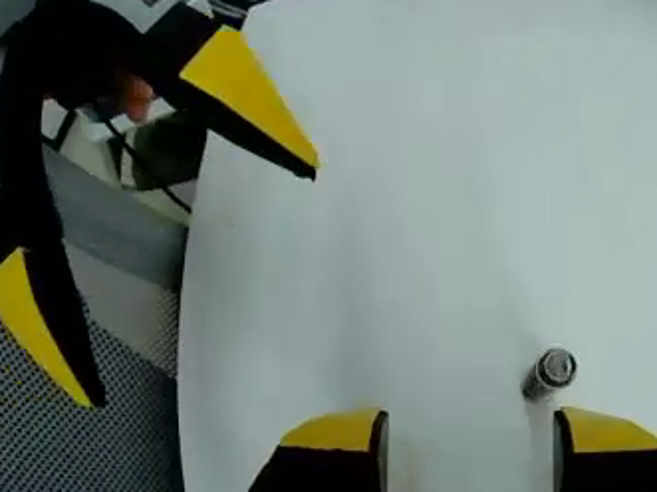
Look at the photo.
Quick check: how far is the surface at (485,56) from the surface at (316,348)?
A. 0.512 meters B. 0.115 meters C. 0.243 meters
C. 0.243 meters
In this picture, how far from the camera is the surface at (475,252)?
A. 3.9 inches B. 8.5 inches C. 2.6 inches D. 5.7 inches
B. 8.5 inches
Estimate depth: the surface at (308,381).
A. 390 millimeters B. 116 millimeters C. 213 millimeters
C. 213 millimeters
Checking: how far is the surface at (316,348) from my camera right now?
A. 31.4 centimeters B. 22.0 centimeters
B. 22.0 centimeters
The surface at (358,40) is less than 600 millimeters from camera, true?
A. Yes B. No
A. Yes
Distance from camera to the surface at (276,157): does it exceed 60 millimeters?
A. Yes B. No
A. Yes
